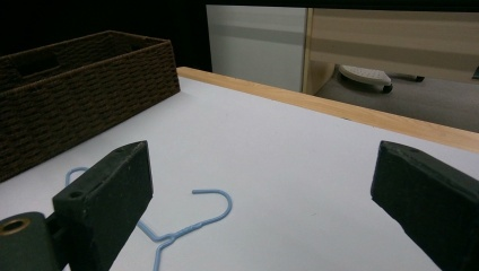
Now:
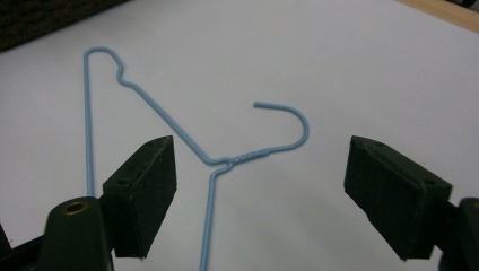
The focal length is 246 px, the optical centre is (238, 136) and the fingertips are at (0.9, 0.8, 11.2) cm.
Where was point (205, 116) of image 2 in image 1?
[155, 206]
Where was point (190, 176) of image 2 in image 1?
[140, 254]
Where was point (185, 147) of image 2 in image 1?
[139, 231]
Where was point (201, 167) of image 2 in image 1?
[150, 244]
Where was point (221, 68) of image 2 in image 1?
[170, 169]
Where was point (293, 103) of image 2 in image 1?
[220, 186]
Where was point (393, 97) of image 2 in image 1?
[294, 170]
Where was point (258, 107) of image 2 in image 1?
[195, 193]
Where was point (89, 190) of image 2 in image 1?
out of view
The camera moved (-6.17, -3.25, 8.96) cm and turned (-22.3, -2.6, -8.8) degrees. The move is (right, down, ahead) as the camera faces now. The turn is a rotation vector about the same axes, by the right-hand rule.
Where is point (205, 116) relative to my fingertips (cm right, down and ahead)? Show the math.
In image 1: (155, 206)
Lens distortion: small
With the camera's turn undone = (155, 206) rotated by (22.3, 2.6, 8.8) degrees = (167, 96)
Disparity in x = 167 - 205 = -38 px
Pixels from centre = 167 - 238 = -71 px
Depth = (focal length * move right - pixels from centre * move ahead) / disparity = (246 * (-6.17) - (-71) * 8.96) / (-38) = (-1517.82 - (-636.16)) / (-38) = -881.66 / (-38) = 23.2 cm
Right of the camera = (x - centre x) * depth / focal length = (205 - 238) * 23.2 / 246 = -3.1 cm
Down from the camera = (y - centre y) * depth / focal length = (116 - 136) * 23.2 / 246 = -1.9 cm
Offset = (right, down, depth) - fingertips = (-3.1, -1.9, 23.2) - (0.9, 0.8, 11.2) = (-4.0, -2.7, 12.0) cm
Would the fingertips close on that exact spot? no
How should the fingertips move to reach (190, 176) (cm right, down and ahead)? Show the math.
In image 1: (140, 254)
Lens distortion: small
With the camera's turn undone = (140, 254) rotated by (22.3, 2.6, 8.8) degrees = (152, 136)
Disparity in y = 136 - 176 = -40 px
Pixels from centre = 136 - 136 = 0 px
Depth = (focal length * move down - pixels from centre * move ahead) / disparity = (246 * (-3.25) - 0 * 8.96) / (-40) = (-799.5 - 0) / (-40) = -799.5 / (-40) = 20.0 cm
Right of the camera = (x - centre x) * depth / focal length = (190 - 238) * 20.0 / 246 = -3.9 cm
Down from the camera = (y - centre y) * depth / focal length = (176 - 136) * 20.0 / 246 = 3.3 cm
Offset = (right, down, depth) - fingertips = (-3.9, 3.3, 20.0) - (0.9, 0.8, 11.2) = (-4.8, 2.5, 8.8) cm
Would the fingertips close on that exact spot? no
